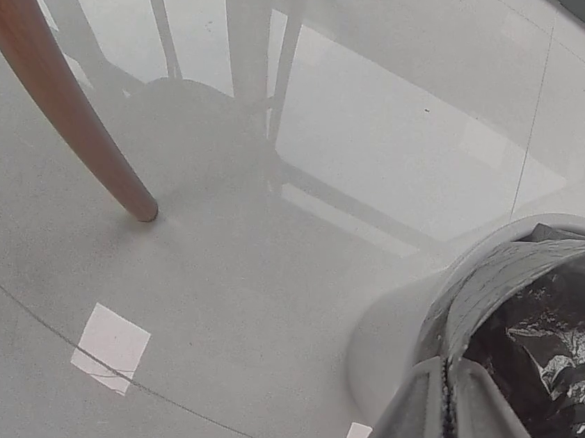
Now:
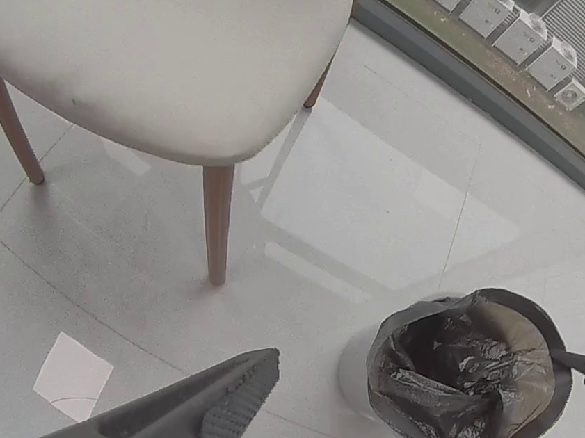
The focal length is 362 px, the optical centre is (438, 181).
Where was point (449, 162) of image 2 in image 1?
[513, 49]
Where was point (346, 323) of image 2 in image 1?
[362, 286]
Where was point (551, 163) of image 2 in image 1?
out of view
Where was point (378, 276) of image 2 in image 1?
[414, 208]
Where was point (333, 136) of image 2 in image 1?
[342, 3]
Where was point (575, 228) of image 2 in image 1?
out of view
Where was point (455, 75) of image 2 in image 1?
out of view
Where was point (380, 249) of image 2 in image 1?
[417, 165]
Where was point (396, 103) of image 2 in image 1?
out of view
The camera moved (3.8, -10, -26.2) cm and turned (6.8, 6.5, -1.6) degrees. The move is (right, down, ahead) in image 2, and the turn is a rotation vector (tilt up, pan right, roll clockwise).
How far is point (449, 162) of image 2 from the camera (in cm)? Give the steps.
Match in image 1: (513, 49)
Lens distortion: too large to triangulate
Estimated depth ≈ 87.1 cm
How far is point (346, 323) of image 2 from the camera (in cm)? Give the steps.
Match in image 1: (362, 286)
Lens distortion: too large to triangulate
Estimated depth ≈ 60.8 cm
